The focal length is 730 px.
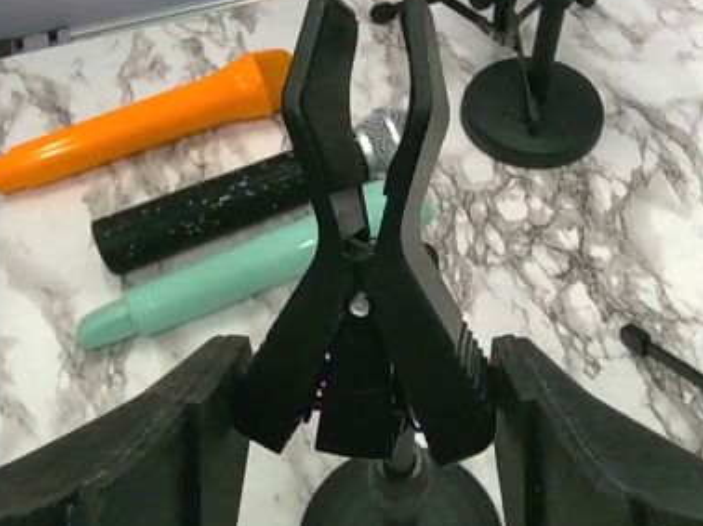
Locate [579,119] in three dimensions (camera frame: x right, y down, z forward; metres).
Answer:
(0.173, -0.108, 0.541)

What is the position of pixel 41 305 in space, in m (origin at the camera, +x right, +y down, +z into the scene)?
(-0.202, 0.028, 0.492)

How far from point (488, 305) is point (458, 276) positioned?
1.15 inches

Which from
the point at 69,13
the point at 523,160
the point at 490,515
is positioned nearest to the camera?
the point at 490,515

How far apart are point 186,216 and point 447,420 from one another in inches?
14.94

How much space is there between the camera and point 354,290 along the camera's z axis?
0.438ft

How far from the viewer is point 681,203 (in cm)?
50.9

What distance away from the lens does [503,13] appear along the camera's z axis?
563mm

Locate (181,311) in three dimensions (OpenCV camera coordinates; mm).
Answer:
(-104, 30, 458)

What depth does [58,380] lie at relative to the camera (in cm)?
46.1

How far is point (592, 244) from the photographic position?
493mm

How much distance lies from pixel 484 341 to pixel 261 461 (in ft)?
0.505

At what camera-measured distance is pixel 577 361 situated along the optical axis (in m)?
0.445

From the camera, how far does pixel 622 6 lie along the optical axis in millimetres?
634

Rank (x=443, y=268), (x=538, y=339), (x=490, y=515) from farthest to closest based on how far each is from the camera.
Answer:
(x=443, y=268)
(x=538, y=339)
(x=490, y=515)

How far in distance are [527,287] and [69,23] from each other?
19.64 inches

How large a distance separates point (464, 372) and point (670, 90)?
1.724ft

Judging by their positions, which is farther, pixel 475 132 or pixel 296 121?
pixel 475 132

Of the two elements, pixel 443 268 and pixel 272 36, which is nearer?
pixel 443 268

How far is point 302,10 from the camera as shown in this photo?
650 mm

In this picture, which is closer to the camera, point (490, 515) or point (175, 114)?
point (490, 515)

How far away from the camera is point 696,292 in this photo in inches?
18.41

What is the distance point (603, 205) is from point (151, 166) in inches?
13.11
